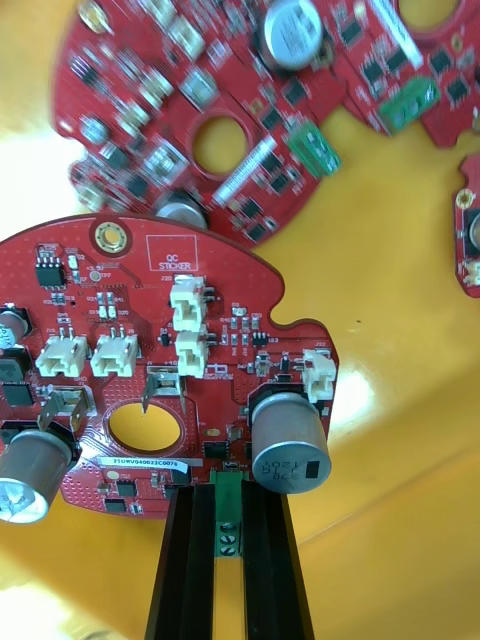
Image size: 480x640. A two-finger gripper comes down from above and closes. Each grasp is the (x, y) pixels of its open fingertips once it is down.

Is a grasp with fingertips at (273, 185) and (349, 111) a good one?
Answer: Yes

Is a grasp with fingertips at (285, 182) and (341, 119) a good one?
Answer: Yes

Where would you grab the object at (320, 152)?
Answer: [[273, 181], [349, 115]]

